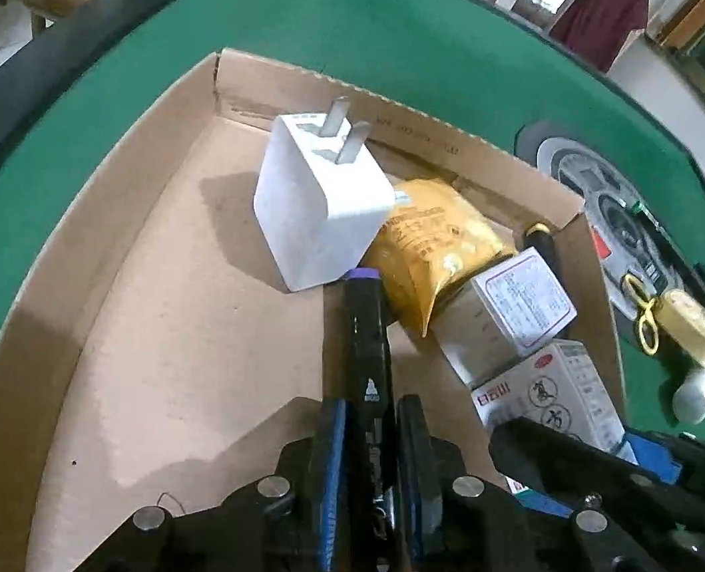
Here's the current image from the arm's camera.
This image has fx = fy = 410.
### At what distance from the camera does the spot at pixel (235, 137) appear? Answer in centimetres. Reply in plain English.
The spot at pixel (235, 137) has a depth from the camera of 17.5 centimetres.

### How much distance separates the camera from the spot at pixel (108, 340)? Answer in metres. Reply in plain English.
The camera sees the spot at pixel (108, 340) at a depth of 0.116 metres.

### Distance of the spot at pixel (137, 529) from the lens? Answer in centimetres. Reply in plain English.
In camera coordinates, the spot at pixel (137, 529) has a depth of 6.0 centimetres.

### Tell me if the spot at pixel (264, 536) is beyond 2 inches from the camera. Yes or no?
yes

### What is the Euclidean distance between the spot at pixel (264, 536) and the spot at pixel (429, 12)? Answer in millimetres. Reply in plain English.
Going straight from the spot at pixel (264, 536) to the spot at pixel (429, 12) covers 466 millimetres.

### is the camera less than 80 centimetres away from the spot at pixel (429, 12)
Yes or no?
yes

